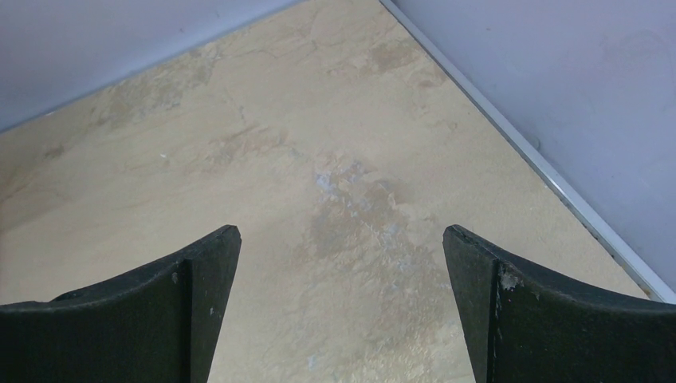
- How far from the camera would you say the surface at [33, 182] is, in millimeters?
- The surface at [33, 182] sits about 354 mm away.
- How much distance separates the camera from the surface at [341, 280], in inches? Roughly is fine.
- Around 10 in.
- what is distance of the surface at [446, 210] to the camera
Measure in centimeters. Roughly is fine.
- Its depth is about 27 cm.
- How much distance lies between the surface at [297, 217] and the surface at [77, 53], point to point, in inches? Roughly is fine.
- Approximately 14 in.
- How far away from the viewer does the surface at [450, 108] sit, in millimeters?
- It's about 315 mm away.
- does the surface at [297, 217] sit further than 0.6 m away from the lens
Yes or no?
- No.
